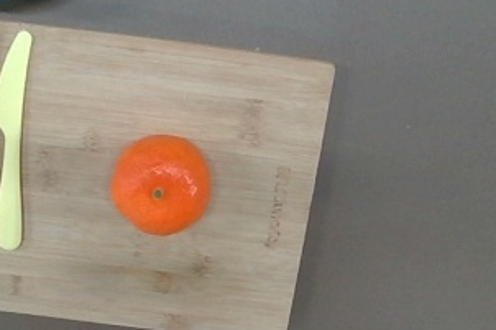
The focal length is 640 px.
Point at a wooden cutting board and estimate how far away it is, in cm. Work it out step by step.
Location: (219, 278)
Edges: (83, 319), (119, 35)
Size in the image = √((119 − 83)² + (319 − 35)²) = 286 px
Actual size ≈ 23.7 cm
Distance = focal length × actual size / size in the image = 640 × 23.7 / 286 = 53.0 cm
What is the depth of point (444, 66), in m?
0.495
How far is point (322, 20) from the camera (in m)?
0.487
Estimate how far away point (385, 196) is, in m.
0.524
